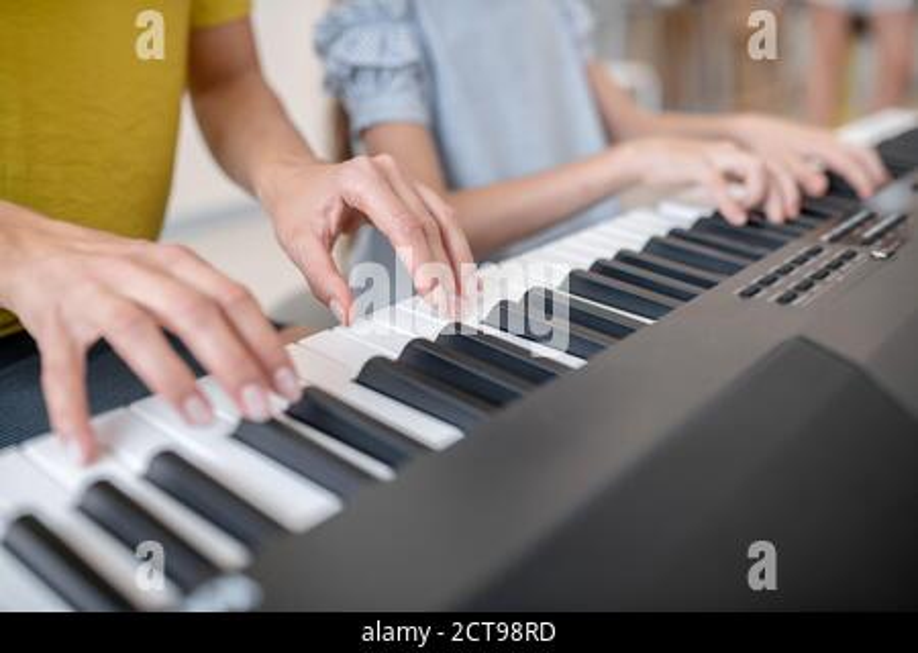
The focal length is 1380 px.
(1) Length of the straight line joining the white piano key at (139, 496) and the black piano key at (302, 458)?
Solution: 8.7 cm.
